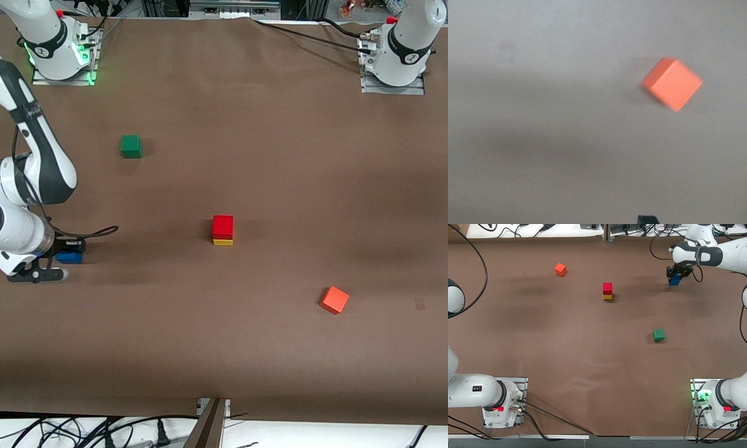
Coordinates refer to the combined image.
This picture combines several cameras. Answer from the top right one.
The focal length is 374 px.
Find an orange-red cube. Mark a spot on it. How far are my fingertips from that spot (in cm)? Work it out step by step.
Where the fingertips would meet: pixel (528, 223), depth ≈ 16.4 cm
Orange-red cube: pixel (671, 84), depth ≈ 49.1 cm
Forward = object depth − fingertip depth = 49.1 − 16.4 = 32.7 cm
Right of the fingertips ≈ 16.8 cm
Down from the fingertips ≈ -6.1 cm
Total distance = √(forward² + right² + down²) = √(32.7² + 16.8² + (-6.1)²) = 37.3 cm
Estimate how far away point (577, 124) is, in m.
0.542
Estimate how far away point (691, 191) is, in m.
0.562
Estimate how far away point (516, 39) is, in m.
0.521
